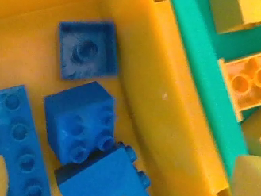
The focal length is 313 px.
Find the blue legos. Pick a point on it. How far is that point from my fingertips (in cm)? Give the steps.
Where the fingertips would meet: pixel (119, 173), depth: about 9.3 cm
Blue legos: pixel (83, 123), depth: about 16.0 cm
Forward = object depth - fingertip depth = 16.0 - 9.3 = 6.7 cm
Right of the fingertips: about -1.7 cm
Down from the fingertips: about 0.0 cm
Straight-line distance = sqrt(forward^2 + right^2 + down^2) = sqrt(6.7^2 + (-1.7)^2 + 0.0^2) = 6.9 cm
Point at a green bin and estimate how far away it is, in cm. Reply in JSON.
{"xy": [194, 48], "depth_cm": 13.0}
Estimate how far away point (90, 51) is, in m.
0.179
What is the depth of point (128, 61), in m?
0.173
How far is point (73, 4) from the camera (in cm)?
19.7
